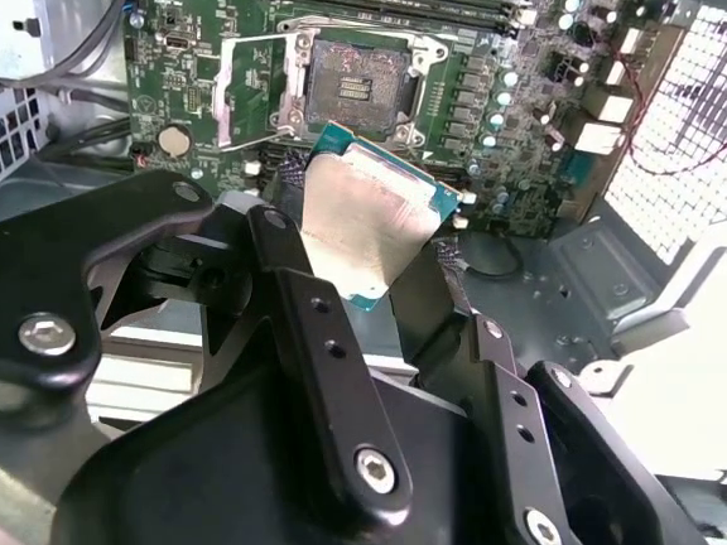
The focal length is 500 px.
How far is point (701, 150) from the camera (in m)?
0.240
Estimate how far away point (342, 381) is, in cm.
7.2
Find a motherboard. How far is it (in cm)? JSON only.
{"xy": [470, 66], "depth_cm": 29.8}
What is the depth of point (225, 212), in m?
0.114
